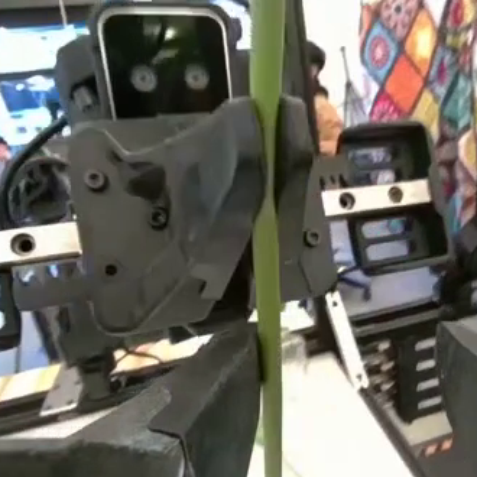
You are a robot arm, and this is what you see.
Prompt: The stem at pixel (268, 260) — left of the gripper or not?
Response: yes

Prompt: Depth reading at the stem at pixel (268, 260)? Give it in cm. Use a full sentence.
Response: The z-distance from the camera to the stem at pixel (268, 260) is 10.4cm.

